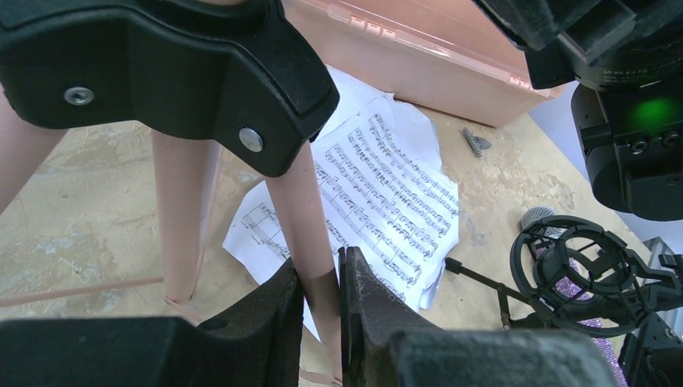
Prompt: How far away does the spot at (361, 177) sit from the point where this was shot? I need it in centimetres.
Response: Somewhere near 42.2 centimetres.

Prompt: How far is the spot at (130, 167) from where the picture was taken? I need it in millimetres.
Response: I'd estimate 317 millimetres.

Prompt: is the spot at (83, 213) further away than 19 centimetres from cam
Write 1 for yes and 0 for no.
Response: 1

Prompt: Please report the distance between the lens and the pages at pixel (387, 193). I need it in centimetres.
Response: Roughly 43.0 centimetres from the viewpoint.

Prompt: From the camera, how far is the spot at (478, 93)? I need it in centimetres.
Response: The depth is 50.5 centimetres.

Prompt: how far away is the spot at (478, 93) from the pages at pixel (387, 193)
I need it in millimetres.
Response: Best guess: 220 millimetres.

